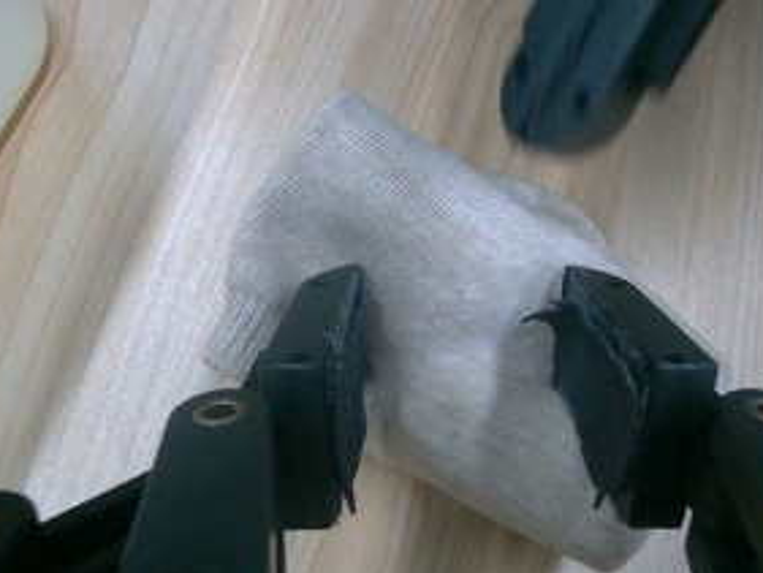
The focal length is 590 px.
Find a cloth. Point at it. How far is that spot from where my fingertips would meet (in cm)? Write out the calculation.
Where the fingertips would meet: at (447, 300), depth ≈ 10.8 cm
Cloth: at (462, 240), depth ≈ 10.0 cm
Forward = object depth − fingertip depth = 10.0 − 10.8 = -0.8 cm
Right of the fingertips ≈ 0.2 cm
Down from the fingertips ≈ -1.0 cm
Straight-line distance = √(forward² + right² + down²) = √((-0.8)² + 0.2² + (-1.0)²) = 1.3 cm
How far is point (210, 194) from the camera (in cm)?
14.1
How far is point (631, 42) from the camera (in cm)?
9.2
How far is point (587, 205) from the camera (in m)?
0.143
